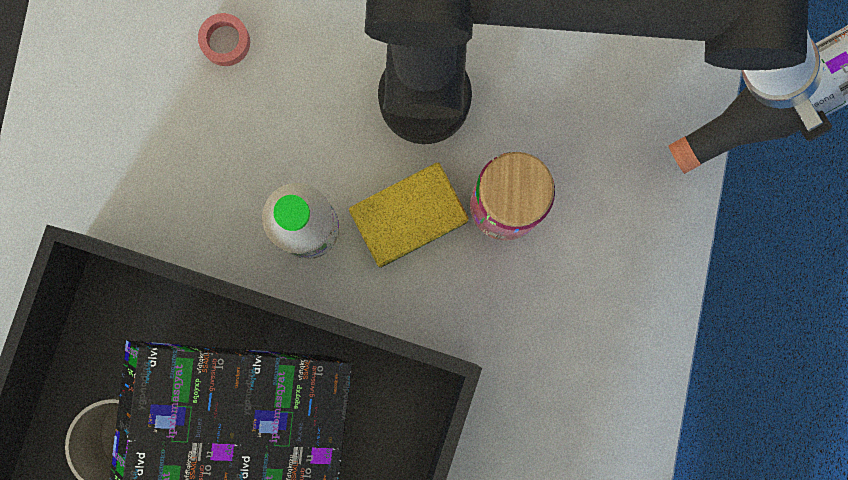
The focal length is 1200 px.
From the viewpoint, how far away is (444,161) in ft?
3.844

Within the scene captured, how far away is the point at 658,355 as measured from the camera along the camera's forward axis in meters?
1.159

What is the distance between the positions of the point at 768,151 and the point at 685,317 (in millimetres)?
608

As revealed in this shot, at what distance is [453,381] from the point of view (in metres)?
1.153

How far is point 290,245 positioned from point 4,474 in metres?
0.357

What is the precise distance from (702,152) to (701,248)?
0.131m

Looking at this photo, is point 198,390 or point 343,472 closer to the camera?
point 198,390

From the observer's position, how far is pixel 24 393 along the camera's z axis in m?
1.100

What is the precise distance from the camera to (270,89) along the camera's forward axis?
1176 millimetres

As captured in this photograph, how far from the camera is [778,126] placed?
1041mm

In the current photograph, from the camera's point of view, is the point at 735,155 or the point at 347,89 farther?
the point at 735,155

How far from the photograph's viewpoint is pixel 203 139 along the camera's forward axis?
1172mm

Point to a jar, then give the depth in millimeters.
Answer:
(512,195), 1021 millimeters

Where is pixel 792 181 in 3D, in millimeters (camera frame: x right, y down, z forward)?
(475, -75, 1543)

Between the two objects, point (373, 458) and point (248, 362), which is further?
point (373, 458)

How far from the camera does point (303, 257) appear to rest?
1.137 m

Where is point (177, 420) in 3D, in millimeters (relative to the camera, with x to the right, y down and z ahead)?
(-204, 149, 991)

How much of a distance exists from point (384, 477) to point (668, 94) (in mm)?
464
